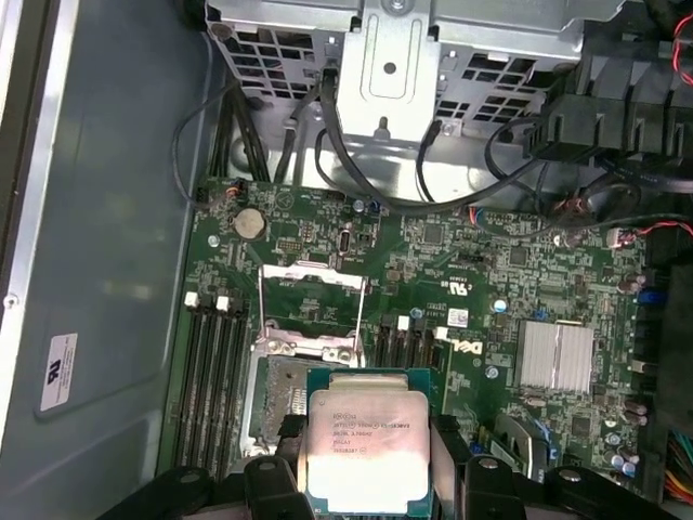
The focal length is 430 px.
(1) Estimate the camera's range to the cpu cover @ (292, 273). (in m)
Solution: 0.288 m
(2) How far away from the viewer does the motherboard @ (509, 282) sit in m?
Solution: 0.285 m
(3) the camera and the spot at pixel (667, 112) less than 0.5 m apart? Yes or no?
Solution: yes
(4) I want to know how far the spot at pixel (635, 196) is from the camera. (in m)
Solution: 0.276 m
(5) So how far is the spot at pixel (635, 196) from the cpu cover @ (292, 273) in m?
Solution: 0.229 m
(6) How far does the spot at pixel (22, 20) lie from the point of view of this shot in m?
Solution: 0.146 m
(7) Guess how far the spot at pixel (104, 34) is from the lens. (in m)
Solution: 0.167 m
